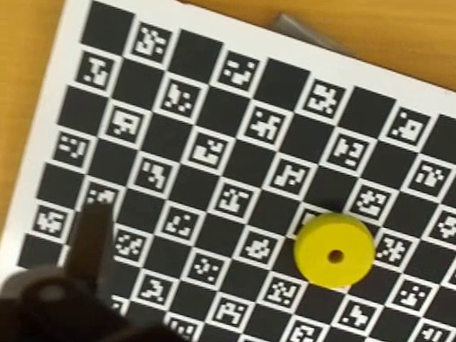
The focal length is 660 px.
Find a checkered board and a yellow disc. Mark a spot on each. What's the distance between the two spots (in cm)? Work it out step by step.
Checkered board: pixel (219, 127), depth ≈ 29.9 cm
Yellow disc: pixel (334, 239), depth ≈ 30.6 cm
Difference across the image ≈ 7.5 cm
Depth difference = 30.6 − 29.9 = 0.7 cm
Distance = √(difference across the image² + depth difference²) = √(7.5² + 0.7²) = 7.5 cm
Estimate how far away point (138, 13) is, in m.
0.283
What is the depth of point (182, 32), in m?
0.284
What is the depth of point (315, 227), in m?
0.306
